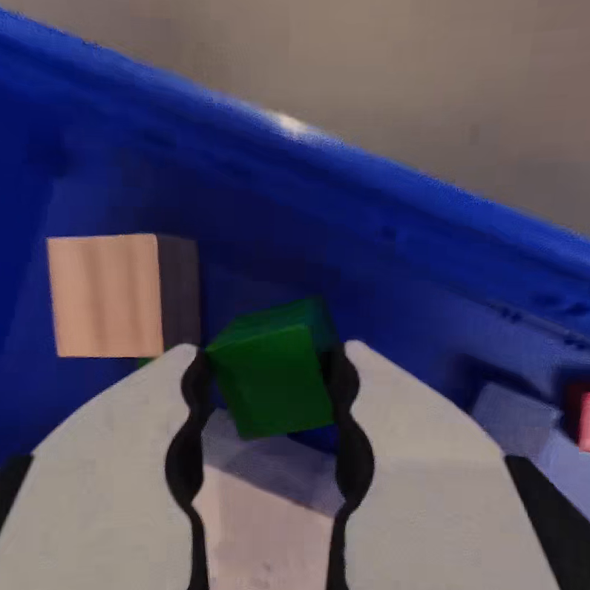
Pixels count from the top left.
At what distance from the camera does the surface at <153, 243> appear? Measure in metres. 0.192 metres
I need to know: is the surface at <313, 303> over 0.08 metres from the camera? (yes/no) yes
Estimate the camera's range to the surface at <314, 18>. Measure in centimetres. 22.4 centimetres
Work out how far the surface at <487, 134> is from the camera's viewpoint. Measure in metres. 0.215 metres
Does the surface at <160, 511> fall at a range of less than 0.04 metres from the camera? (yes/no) no
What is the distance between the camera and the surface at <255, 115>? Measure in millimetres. 122 millimetres
